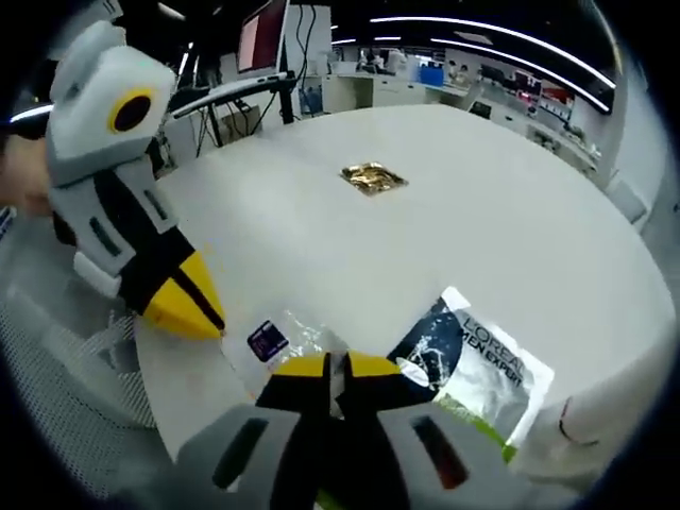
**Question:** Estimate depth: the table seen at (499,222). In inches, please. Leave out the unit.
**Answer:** 8.0

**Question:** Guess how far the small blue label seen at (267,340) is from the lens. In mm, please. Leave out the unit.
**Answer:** 130

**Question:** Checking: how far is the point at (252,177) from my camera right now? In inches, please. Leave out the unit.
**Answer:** 11.1

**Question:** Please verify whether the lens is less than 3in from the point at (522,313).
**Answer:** nope

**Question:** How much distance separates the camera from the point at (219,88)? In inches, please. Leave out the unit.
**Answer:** 14.7

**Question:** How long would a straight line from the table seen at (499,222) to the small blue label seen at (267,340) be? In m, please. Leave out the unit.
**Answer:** 0.255

